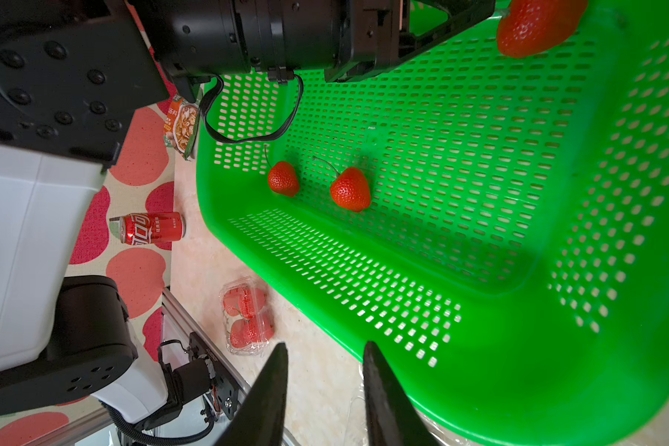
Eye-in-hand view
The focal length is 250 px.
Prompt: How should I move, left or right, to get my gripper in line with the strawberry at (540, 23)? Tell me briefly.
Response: My answer: right.

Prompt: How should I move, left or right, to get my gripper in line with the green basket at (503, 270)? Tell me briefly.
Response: My answer: right.

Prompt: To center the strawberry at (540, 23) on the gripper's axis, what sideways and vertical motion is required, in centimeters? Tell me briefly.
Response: Move 13.2 centimeters to the right and 11.9 centimeters up.

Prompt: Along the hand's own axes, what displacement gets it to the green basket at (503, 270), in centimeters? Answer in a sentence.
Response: Move the gripper 13.7 centimeters to the right, 2.9 centimeters down and 9.1 centimeters forward.

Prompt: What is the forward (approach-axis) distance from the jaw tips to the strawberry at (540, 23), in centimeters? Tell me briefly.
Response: 12.3 centimeters or so.

